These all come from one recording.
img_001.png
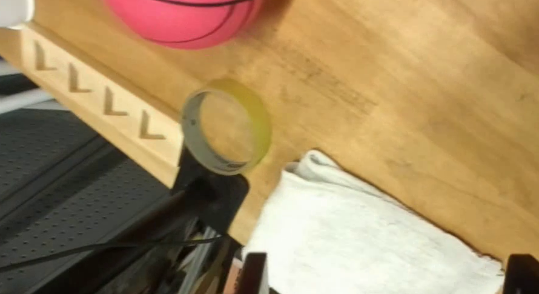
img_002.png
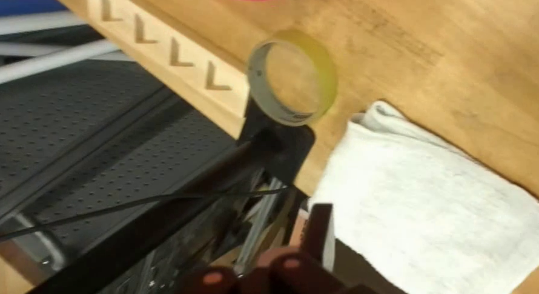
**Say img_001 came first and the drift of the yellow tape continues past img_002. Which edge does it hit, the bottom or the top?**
the top

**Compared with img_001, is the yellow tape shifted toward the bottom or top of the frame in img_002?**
top

